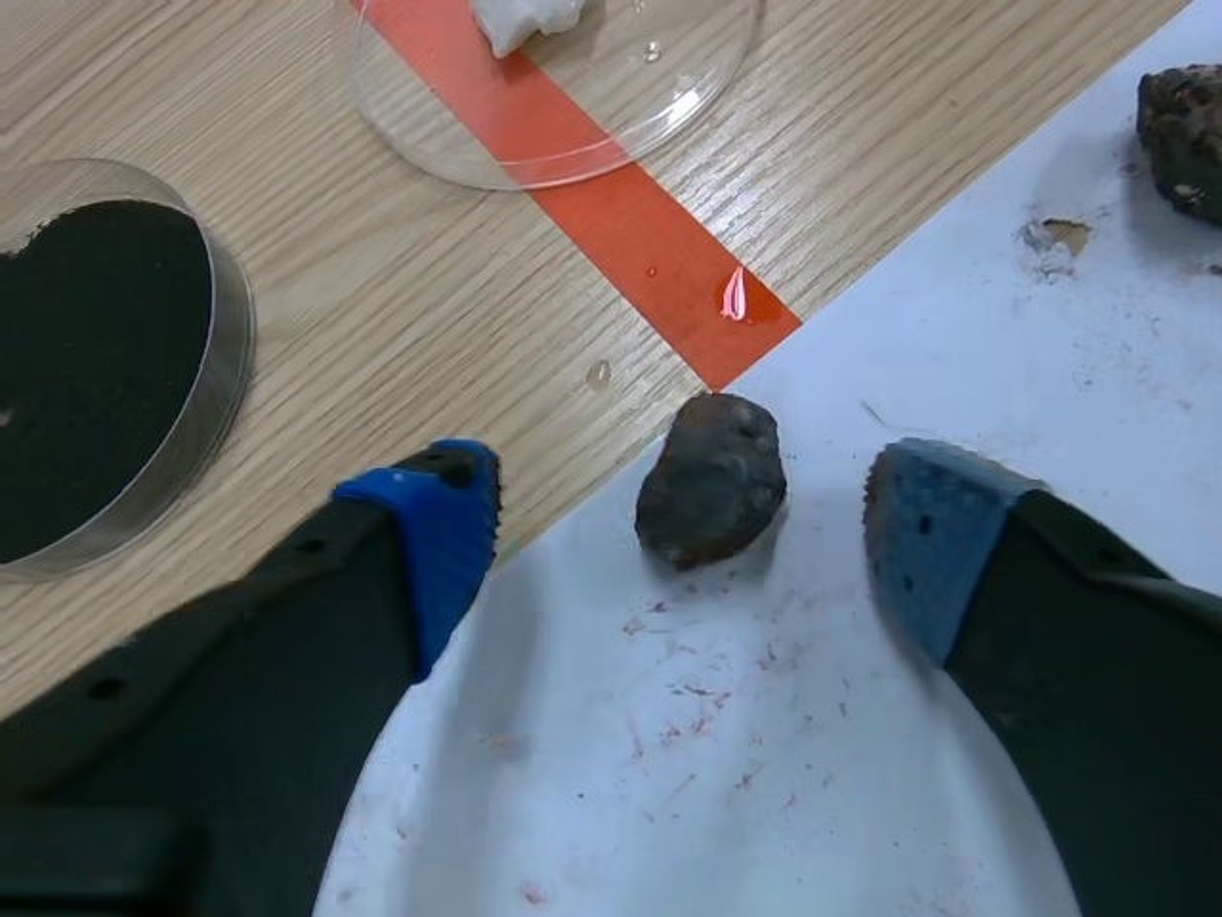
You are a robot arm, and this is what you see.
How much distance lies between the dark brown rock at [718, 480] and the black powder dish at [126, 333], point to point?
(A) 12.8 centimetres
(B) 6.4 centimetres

A

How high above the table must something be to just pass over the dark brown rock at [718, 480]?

2.3 centimetres

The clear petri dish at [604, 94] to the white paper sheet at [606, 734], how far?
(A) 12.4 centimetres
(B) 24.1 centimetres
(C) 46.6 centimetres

A

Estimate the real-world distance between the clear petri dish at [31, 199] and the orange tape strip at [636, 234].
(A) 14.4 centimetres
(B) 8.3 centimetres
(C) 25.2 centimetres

A

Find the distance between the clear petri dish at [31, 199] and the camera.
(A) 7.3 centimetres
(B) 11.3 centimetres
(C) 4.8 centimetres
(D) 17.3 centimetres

D

